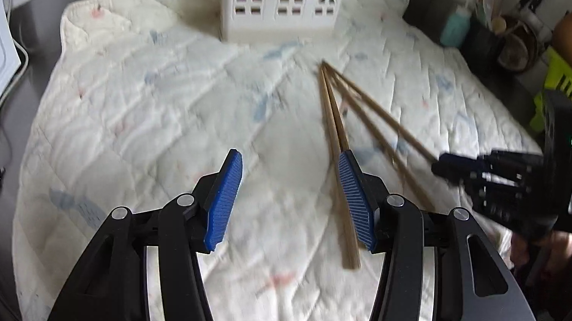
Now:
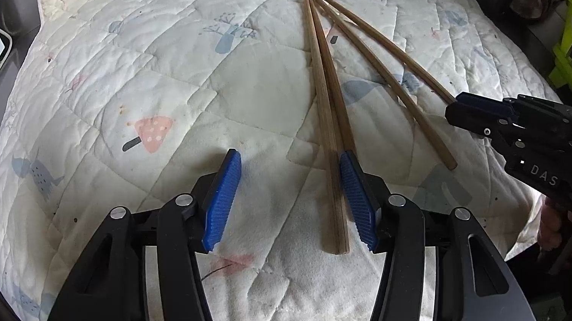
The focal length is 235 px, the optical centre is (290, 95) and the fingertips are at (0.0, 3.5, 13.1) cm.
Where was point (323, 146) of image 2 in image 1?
[339, 197]
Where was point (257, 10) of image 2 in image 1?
[283, 82]
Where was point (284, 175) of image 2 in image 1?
[315, 218]
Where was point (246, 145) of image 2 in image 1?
[286, 196]
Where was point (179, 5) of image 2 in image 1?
[212, 67]
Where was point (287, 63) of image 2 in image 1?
[312, 134]
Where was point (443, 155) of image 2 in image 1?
[425, 204]
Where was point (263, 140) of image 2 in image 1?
[298, 193]
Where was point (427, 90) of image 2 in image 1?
[415, 154]
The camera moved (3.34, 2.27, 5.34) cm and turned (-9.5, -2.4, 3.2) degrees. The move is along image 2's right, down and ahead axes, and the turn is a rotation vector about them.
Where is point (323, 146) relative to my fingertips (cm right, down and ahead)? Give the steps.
Same point in image 1: (339, 197)
Lens distortion: too large to triangulate
Depth by eye: about 13.6 cm
Right of the camera = (x - centre x) * depth / focal length = (323 - 290) * 13.6 / 235 = 1.9 cm
Down from the camera = (y - centre y) * depth / focal length = (146 - 95) * 13.6 / 235 = 3.0 cm
Offset = (right, down, depth) - fingertips = (1.9, 3.0, 13.6) - (0.0, 3.5, 13.1) = (1.9, -0.5, 0.5) cm
Between the fingers? maybe
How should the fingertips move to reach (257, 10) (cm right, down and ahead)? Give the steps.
Same point in image 1: (283, 82)
Lens distortion: small
With the camera's turn undone = (283, 82) rotated by (9.5, 2.4, -3.2) degrees = (291, 42)
Parallax in x = 291 - 257 = 34 px
Pixels from centre = 291 - 290 = 1 px
Depth = (focal length * move right - pixels from centre * move ahead) / parallax = (235 * 3.34 - 1 * 5.34) / 34 = (784.9 - 5.34) / 34 = 779.56 / 34 = 22.9 cm
Right of the camera: about -3.4 cm
Down from the camera: about -8.8 cm
Offset = (right, down, depth) - fingertips = (-3.4, -8.8, 22.9) - (0.0, 3.5, 13.1) = (-3.4, -12.3, 9.8) cm
Between the fingers? no
